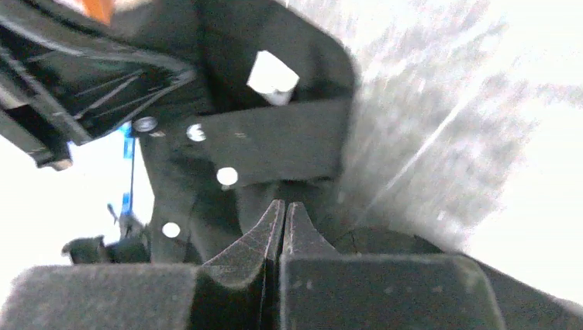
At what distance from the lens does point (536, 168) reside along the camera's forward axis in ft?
0.748

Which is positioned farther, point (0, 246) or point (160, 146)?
point (0, 246)

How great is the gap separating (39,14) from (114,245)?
1.620 ft

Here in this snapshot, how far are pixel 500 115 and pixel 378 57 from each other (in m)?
0.108

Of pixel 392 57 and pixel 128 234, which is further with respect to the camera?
pixel 128 234

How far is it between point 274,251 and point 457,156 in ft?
0.730

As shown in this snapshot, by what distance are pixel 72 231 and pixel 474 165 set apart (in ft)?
2.891

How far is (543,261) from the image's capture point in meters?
0.234

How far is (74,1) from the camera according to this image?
547mm

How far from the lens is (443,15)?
0.824 feet

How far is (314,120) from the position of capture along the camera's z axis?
18.0cm

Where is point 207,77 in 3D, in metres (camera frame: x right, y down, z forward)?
(-0.060, -0.063, 0.242)

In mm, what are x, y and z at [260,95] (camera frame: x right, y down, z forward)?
(-21, -48, 231)

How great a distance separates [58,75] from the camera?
0.179 meters

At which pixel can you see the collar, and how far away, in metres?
[277,147], 0.197 metres

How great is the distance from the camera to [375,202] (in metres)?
0.312

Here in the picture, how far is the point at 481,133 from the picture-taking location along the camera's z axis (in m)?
0.247

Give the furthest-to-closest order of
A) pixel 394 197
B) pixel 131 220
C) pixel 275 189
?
1. pixel 131 220
2. pixel 394 197
3. pixel 275 189
